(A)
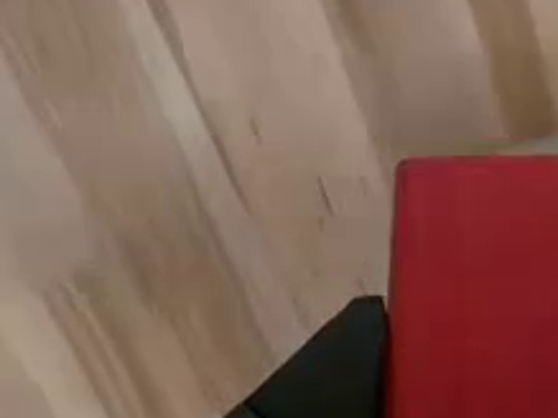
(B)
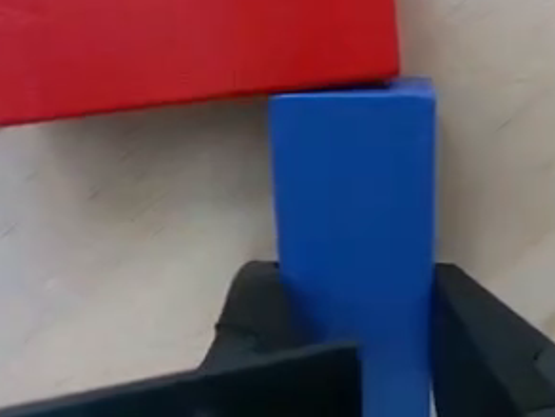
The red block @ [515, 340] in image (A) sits 86 mm from the camera.
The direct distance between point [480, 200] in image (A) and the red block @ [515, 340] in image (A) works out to 29 mm.
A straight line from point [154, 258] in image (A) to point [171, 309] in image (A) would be 20 mm long.
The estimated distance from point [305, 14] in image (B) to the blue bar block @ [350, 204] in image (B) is 26 mm.
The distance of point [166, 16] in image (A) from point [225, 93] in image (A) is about 28 mm.
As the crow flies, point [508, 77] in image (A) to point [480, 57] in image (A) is 12 mm.
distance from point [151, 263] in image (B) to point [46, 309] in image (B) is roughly 21 mm
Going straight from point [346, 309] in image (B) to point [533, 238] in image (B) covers 35 mm.
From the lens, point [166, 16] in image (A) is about 249 mm away.
